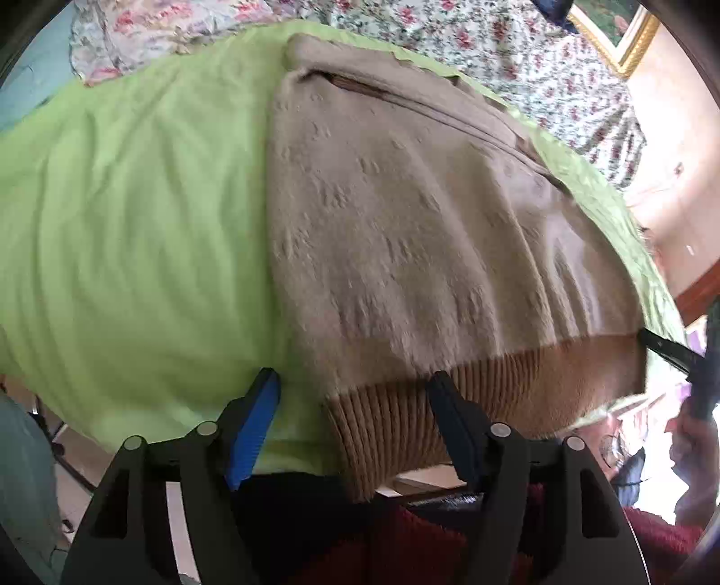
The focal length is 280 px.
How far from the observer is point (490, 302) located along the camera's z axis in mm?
162

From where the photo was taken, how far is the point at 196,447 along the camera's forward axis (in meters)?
0.063

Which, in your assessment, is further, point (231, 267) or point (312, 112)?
point (312, 112)

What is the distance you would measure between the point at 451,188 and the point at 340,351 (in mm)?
167

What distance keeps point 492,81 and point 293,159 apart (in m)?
0.654

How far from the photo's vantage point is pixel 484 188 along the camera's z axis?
8.57 inches

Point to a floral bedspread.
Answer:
(450, 40)

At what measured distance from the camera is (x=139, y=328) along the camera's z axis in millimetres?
109

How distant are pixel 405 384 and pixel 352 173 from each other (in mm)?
140

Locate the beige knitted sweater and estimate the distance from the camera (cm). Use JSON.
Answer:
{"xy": [405, 233], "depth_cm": 16.3}

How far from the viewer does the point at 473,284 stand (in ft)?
0.517

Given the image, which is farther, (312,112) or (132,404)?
(312,112)

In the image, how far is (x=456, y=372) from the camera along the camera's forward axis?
0.139 metres

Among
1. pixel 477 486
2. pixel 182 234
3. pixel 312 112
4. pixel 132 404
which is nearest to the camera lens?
pixel 477 486

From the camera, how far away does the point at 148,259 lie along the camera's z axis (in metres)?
0.124

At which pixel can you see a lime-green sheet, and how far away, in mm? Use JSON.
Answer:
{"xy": [134, 224], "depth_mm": 128}

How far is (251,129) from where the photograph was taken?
7.76 inches

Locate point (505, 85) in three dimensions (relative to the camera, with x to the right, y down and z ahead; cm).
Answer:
(37.6, -54.2, 45.8)

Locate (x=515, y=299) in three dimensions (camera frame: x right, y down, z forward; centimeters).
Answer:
(11.5, -0.2, 17.4)

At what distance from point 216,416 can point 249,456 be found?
47 millimetres
